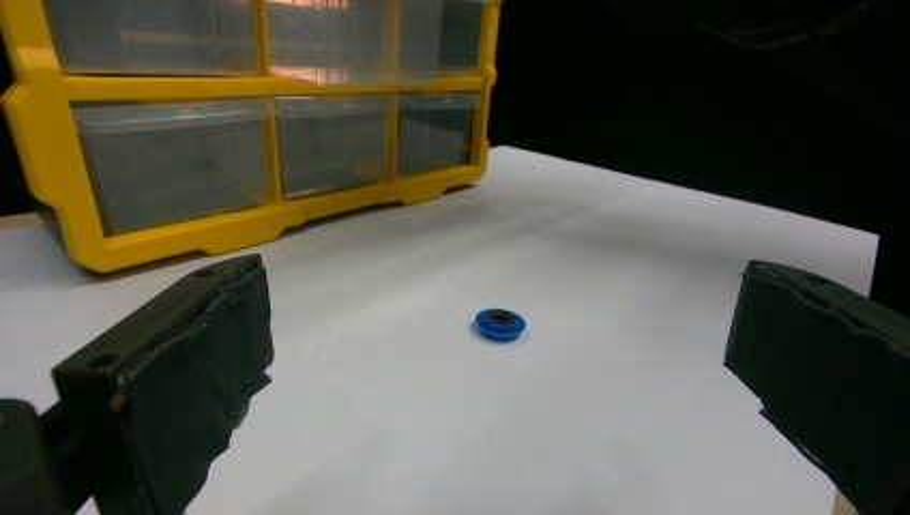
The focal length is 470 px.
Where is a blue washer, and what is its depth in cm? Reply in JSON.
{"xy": [498, 322], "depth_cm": 26.8}
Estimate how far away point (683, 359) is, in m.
0.26
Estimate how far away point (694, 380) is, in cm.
24.7
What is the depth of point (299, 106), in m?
0.35
